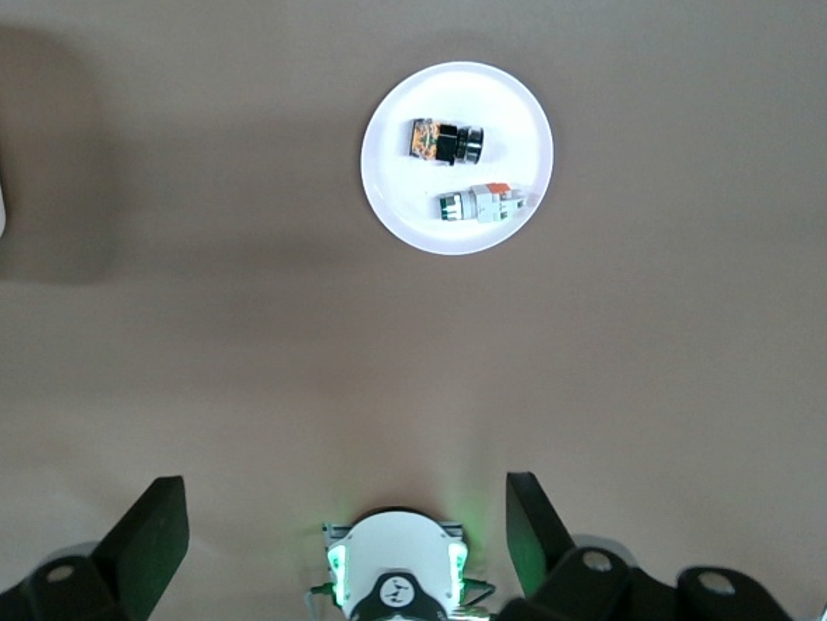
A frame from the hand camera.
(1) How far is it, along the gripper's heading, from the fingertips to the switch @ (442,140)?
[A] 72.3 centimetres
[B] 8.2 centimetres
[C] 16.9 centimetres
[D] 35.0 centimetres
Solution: [D] 35.0 centimetres
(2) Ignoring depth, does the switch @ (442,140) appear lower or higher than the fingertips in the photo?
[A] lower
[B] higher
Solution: [B] higher
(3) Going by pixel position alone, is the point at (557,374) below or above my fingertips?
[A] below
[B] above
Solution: [B] above
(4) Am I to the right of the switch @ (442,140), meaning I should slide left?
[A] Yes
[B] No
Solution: [B] No
